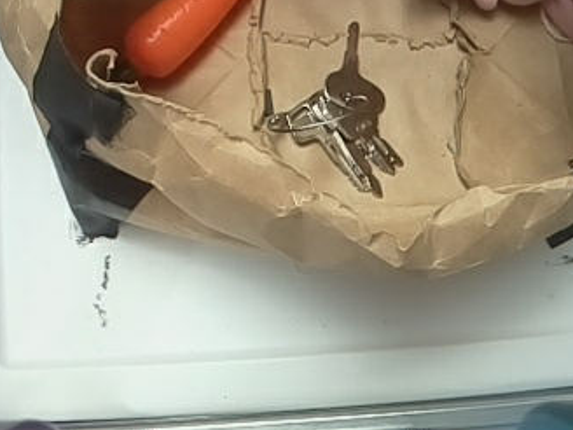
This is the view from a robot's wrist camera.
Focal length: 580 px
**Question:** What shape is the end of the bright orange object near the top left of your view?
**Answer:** Rounded

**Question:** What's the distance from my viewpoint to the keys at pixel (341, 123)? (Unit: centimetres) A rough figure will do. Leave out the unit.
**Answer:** 30

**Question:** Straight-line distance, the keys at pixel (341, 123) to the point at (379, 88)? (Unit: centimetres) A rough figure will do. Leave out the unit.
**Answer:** 3

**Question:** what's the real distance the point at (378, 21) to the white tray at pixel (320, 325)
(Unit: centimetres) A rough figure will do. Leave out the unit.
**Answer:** 16

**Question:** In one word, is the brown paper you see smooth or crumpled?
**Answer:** Crumpled

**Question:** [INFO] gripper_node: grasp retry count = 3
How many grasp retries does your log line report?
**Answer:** 3 retries

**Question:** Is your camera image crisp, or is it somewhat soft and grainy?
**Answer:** Somewhat soft and grainy

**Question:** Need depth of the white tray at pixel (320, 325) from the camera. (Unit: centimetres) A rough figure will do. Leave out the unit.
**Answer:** 28

